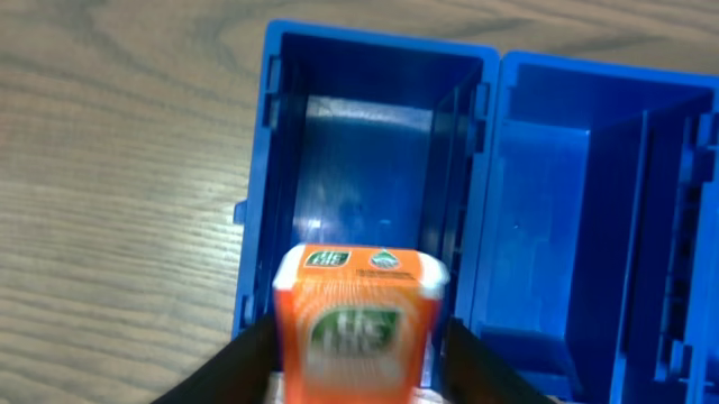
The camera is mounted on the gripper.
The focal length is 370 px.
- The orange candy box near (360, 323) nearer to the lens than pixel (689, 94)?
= yes
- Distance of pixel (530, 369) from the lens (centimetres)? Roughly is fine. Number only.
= 21
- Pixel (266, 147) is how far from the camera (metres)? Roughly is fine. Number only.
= 0.15
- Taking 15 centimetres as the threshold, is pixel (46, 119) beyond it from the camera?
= yes
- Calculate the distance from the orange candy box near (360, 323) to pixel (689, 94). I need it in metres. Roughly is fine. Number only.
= 0.18
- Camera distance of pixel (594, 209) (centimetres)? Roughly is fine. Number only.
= 22
